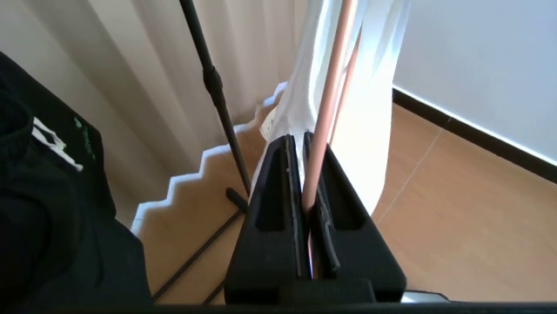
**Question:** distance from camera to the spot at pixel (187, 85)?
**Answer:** 1098 mm.

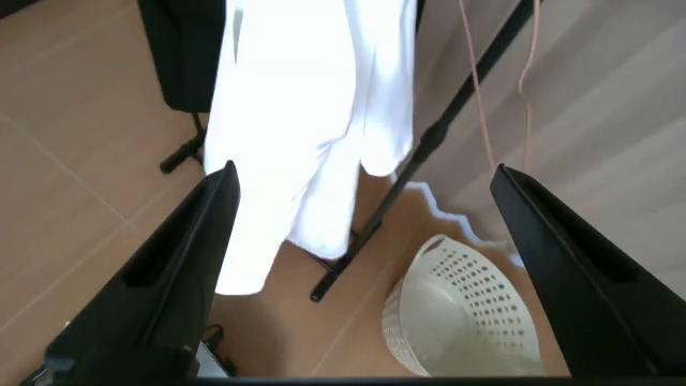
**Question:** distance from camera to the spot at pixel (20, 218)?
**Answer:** 1154 mm.

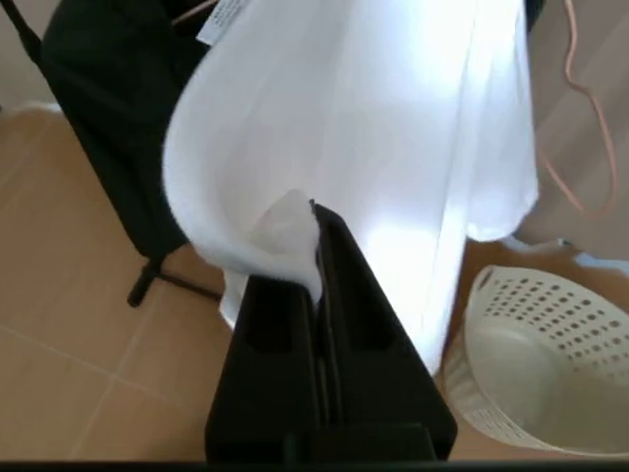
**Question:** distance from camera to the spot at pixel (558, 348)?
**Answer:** 1193 mm.

